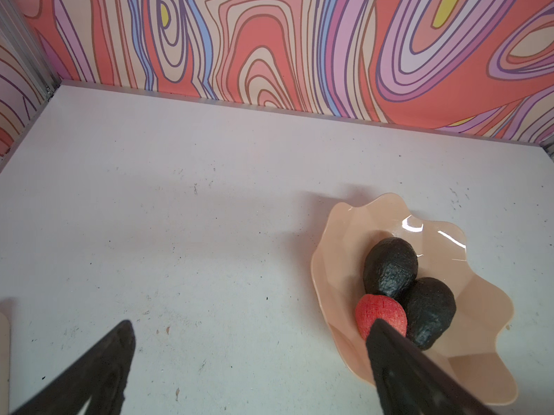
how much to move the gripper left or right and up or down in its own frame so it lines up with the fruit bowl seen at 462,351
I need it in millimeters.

To center the fruit bowl seen at 462,351 on the tool axis, the gripper moves 267 mm to the right and 197 mm down.

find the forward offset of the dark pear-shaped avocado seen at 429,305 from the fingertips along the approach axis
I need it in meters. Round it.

Still 0.14 m.

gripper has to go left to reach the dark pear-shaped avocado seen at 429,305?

No.

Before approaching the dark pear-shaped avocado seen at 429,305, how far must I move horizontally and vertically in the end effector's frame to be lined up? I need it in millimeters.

Move the gripper 225 mm to the right and 147 mm down.

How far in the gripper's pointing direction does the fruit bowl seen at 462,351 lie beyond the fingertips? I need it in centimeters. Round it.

12 cm ahead.

